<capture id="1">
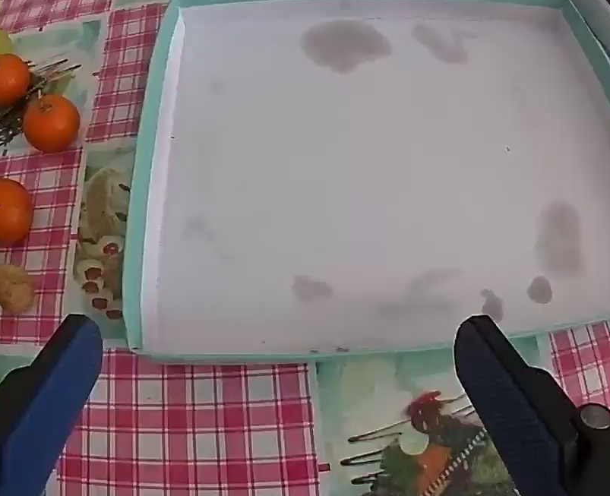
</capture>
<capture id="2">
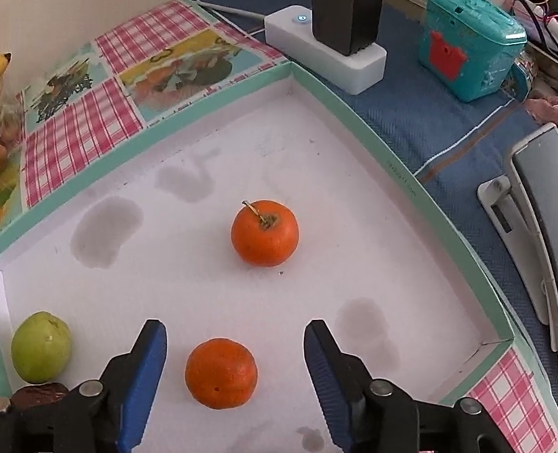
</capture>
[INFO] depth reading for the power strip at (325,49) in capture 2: 9.1 inches
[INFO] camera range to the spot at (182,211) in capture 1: 9.3 inches
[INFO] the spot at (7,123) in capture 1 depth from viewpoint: 10.4 inches
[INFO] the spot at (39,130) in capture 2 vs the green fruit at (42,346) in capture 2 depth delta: 5.0 inches
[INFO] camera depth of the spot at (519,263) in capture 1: 8.9 inches
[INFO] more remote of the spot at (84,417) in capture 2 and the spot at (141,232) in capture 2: the spot at (141,232) in capture 2
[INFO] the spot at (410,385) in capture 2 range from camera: 6.0 inches
